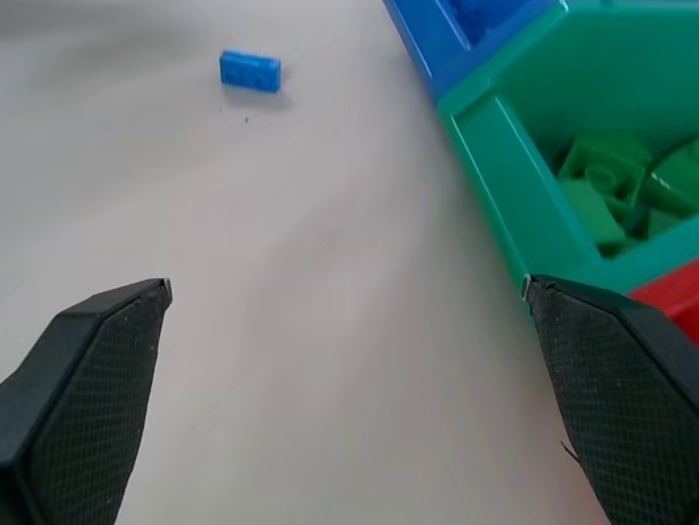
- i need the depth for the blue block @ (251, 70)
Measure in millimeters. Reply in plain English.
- The camera is separated from the blue block @ (251, 70) by 277 mm.
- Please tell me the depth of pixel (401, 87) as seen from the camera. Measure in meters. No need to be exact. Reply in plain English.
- The estimated depth of pixel (401, 87) from the camera is 0.29 m.
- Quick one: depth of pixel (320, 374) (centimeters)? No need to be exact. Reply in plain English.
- Relative to the camera, pixel (320, 374) sits at a depth of 18 cm.
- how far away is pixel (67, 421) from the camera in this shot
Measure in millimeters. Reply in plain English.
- Along the camera's viewing axis, pixel (67, 421) is 60 mm out.
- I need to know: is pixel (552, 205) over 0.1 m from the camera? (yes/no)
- Yes.
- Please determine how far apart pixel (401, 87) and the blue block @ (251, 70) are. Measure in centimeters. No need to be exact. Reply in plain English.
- The distance from pixel (401, 87) to the blue block @ (251, 70) is 8 cm.
